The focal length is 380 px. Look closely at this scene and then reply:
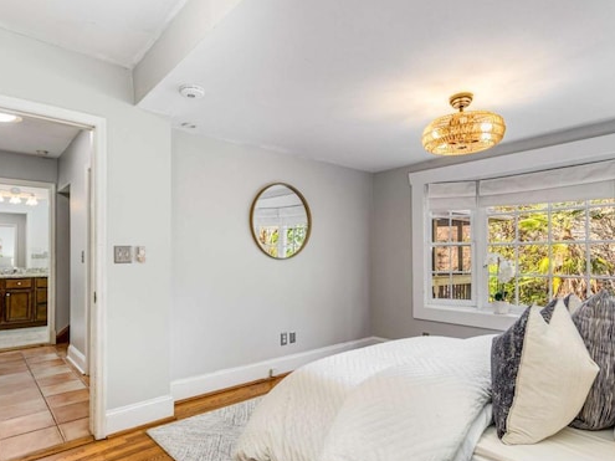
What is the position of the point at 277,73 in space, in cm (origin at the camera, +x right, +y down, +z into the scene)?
(-18, -89, 219)

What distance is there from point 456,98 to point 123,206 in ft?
7.47

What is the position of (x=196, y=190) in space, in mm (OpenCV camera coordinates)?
(-932, -330, 3144)

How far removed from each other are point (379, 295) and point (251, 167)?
2.18m

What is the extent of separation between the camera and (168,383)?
2.66m

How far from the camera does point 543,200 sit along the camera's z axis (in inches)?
137

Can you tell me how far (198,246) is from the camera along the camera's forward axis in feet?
10.3

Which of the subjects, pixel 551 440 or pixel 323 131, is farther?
pixel 323 131

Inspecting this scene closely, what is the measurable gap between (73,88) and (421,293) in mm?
3568

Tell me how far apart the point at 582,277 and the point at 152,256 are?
3.49 meters

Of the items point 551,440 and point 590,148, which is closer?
point 551,440

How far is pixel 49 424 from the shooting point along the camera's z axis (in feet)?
8.13

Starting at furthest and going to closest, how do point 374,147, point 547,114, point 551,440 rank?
point 374,147 → point 547,114 → point 551,440

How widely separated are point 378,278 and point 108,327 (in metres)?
3.06

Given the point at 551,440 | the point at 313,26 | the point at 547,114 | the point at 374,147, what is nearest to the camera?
the point at 551,440

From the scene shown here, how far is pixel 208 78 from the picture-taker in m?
2.22

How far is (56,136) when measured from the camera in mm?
3885

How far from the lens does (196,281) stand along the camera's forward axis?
10.2 ft

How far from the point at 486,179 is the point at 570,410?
287cm

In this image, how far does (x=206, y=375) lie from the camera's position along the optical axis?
10.2 ft

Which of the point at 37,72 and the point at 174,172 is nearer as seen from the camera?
the point at 37,72

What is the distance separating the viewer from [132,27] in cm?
212

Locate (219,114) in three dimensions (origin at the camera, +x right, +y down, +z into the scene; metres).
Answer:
(-0.65, -0.84, 2.78)
